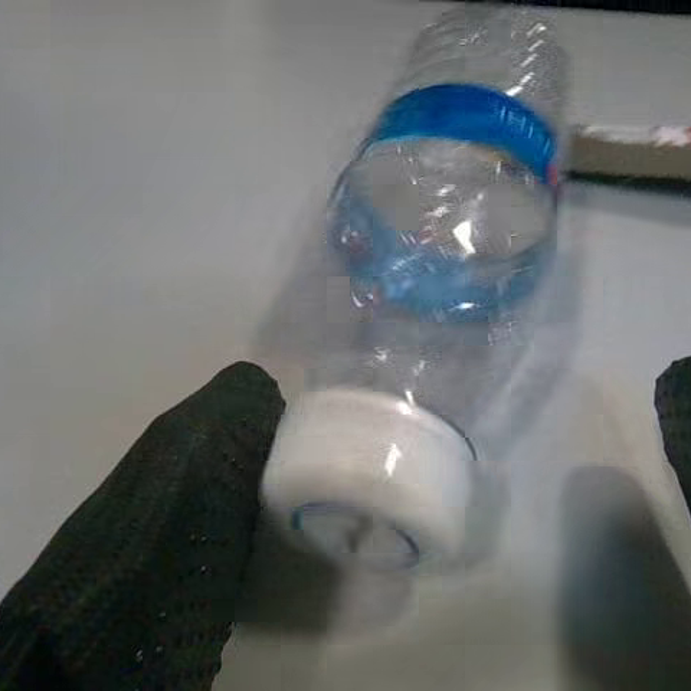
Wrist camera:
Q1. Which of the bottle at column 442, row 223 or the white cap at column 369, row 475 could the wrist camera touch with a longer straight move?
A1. the bottle

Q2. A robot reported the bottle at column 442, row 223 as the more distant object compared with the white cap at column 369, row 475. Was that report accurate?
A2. yes

